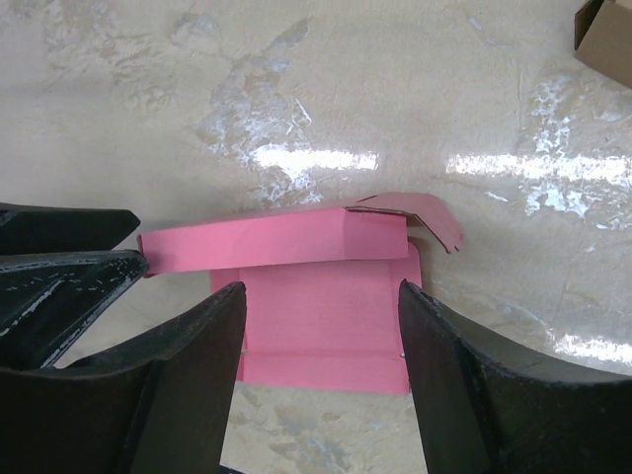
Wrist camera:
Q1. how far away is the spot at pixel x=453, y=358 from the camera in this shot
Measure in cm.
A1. 8.3 cm

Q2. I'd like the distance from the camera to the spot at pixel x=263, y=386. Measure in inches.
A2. 11.5 in

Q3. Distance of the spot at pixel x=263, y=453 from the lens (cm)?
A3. 29.6 cm

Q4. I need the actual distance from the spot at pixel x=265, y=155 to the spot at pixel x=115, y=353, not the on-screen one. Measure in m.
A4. 0.214 m

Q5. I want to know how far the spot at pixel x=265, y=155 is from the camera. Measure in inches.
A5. 10.9 in

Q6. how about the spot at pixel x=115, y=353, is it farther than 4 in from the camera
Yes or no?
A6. No

